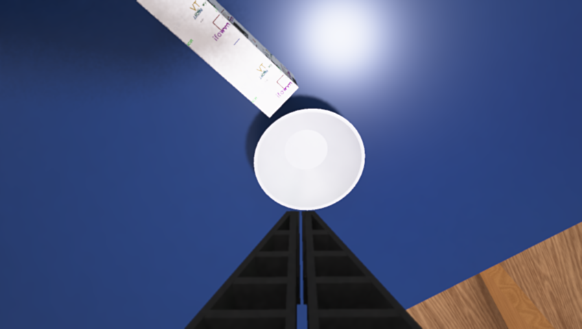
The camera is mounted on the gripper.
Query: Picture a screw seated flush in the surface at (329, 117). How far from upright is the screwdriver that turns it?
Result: around 49 deg
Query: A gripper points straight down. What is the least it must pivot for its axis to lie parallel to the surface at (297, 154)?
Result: around 90 deg
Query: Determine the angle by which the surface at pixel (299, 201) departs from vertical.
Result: around 38 deg
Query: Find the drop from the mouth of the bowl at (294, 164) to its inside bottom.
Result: around 1.0 inches
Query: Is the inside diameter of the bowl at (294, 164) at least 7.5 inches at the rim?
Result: nope
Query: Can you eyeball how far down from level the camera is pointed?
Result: around 64 deg
